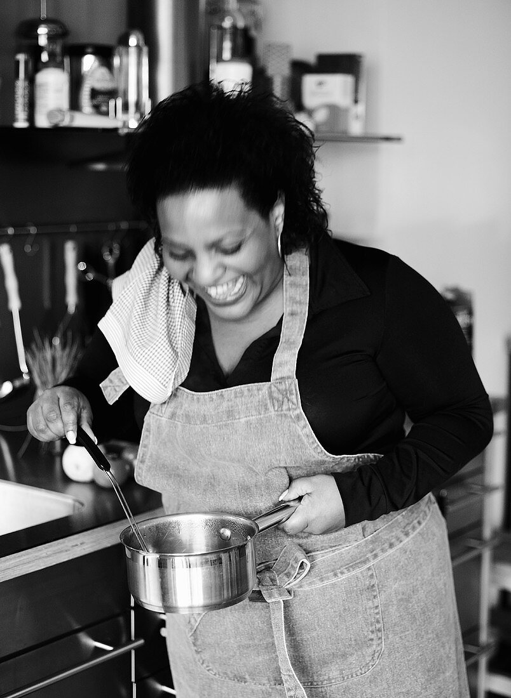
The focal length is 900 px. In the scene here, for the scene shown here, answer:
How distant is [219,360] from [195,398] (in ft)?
0.24

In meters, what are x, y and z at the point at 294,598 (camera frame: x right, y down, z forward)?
(0.05, 0.34, 1.23)

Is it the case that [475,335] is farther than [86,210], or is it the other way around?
[475,335]

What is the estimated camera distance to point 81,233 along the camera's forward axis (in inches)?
78.8

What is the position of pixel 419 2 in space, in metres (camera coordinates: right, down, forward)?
(0.42, -0.89, 2.31)

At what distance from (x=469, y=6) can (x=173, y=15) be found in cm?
103

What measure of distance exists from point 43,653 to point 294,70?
4.85 ft

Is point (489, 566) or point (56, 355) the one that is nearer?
point (56, 355)

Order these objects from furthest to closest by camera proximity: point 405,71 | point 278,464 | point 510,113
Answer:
point 510,113, point 405,71, point 278,464

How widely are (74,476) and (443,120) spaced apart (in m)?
1.46

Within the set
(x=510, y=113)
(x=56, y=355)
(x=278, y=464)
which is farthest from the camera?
(x=510, y=113)

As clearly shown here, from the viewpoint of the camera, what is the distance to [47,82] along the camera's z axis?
1673mm

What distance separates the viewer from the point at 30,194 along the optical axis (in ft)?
6.24

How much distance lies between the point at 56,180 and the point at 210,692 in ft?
3.75

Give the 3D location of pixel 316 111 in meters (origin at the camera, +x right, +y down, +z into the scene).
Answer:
(0.15, -0.57, 2.16)

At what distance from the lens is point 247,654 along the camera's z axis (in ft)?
4.16

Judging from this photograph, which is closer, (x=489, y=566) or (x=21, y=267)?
(x=21, y=267)

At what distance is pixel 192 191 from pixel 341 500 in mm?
431

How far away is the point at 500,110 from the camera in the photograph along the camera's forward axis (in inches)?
105

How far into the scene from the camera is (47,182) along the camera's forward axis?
1935 millimetres

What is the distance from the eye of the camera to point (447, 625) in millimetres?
1293

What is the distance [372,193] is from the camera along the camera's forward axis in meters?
2.33

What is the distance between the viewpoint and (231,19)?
2004 millimetres
